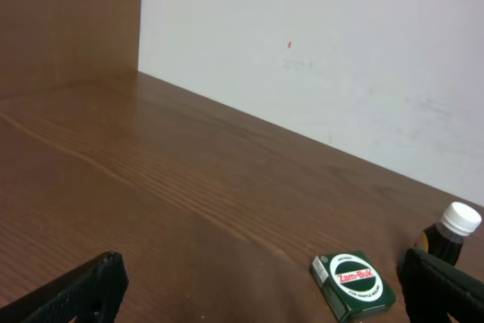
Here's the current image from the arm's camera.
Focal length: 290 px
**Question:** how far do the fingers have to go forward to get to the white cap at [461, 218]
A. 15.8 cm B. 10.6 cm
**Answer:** A

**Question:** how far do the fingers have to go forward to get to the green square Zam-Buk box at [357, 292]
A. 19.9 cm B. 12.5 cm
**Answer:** B

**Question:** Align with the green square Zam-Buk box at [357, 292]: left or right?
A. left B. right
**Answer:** B

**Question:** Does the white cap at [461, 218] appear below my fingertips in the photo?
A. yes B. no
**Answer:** B

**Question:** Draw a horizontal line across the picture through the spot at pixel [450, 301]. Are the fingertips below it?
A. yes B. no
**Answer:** B

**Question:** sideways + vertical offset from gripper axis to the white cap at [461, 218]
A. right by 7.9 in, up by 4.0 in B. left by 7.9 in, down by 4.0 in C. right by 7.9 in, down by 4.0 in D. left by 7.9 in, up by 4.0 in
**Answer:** C

